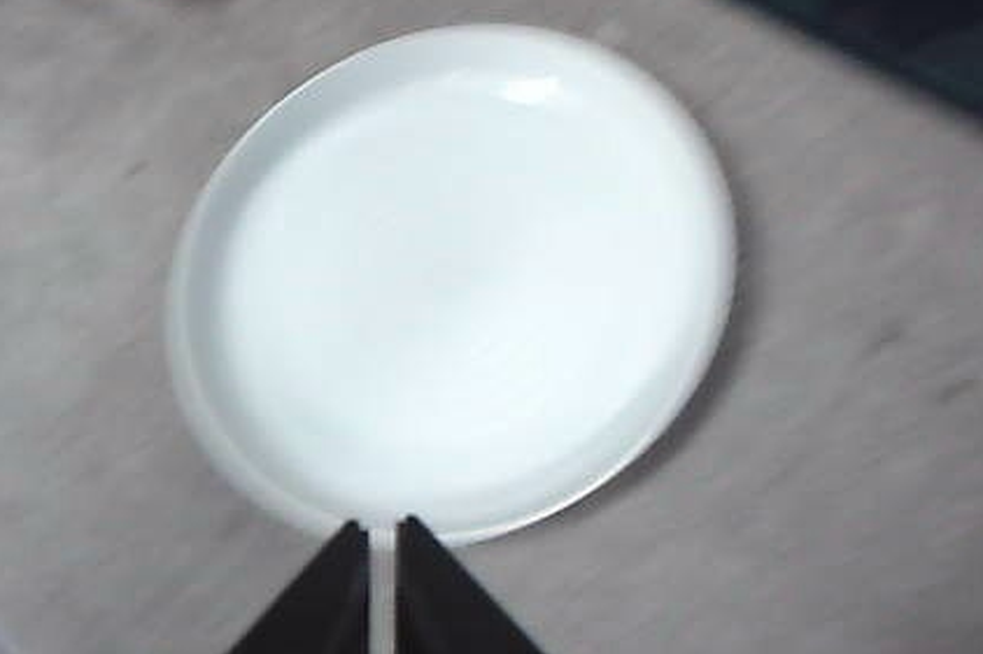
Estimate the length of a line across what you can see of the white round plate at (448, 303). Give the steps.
Real size ≈ 18.7 cm
Edge pixels: (171, 283), (730, 283)
Apparent size = 730 - 171 = 559 px
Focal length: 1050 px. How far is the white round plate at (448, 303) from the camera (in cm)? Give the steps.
Distance from the camera = focal length × real size / apparent size = 1050 × 18.7 / 559 = 35.1 cm
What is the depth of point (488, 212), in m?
0.368
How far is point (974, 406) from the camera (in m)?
0.307
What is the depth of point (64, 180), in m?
0.427
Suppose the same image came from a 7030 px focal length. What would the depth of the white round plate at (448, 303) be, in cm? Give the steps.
Distance from the camera = focal length × real size / apparent size = 7030 × 18.7 / 559 = 235.2 cm
